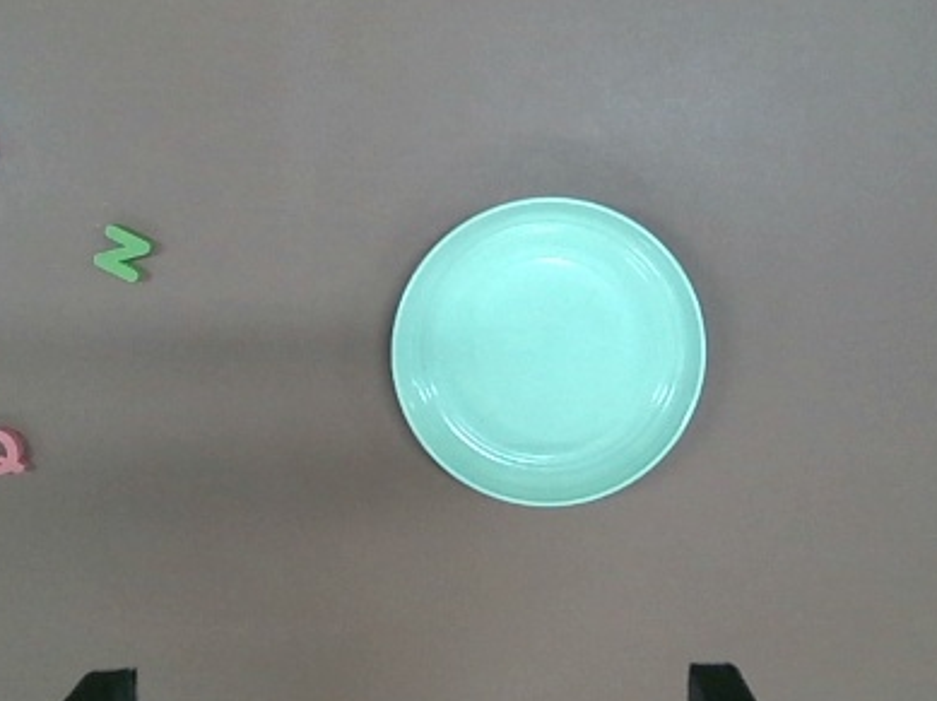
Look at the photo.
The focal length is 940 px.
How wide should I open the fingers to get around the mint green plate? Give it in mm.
Roughly 197 mm
